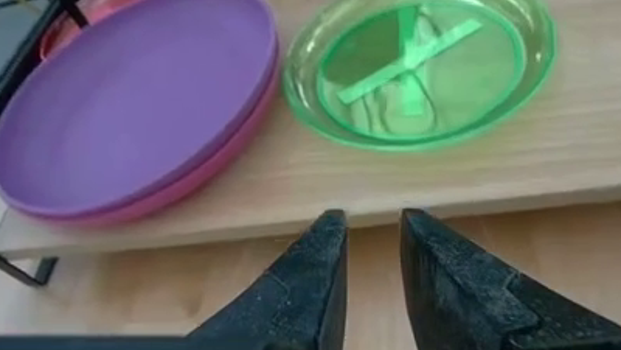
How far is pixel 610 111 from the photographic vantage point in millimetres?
241

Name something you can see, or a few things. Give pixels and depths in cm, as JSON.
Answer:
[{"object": "magenta plate", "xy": [162, 196], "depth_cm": 26.4}]

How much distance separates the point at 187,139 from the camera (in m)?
0.301

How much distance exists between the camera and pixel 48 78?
0.362m

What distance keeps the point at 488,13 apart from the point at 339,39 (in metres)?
0.097

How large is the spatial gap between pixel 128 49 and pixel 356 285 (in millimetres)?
249

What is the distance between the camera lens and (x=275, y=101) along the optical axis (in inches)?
12.39

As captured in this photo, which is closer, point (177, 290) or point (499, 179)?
point (499, 179)

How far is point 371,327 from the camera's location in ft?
0.843

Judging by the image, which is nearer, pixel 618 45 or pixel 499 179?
pixel 499 179

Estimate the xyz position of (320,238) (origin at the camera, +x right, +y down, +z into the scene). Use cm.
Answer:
(0.2, 1.1, 8.9)

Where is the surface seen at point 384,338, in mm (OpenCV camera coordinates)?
(37, 81, 252)

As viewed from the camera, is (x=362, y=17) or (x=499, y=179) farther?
(x=362, y=17)

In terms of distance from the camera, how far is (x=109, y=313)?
12.26 inches

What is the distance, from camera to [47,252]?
11.97 inches

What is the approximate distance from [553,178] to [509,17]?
0.391 feet

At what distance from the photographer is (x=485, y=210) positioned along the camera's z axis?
23.8cm

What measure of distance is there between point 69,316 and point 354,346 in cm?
18.4
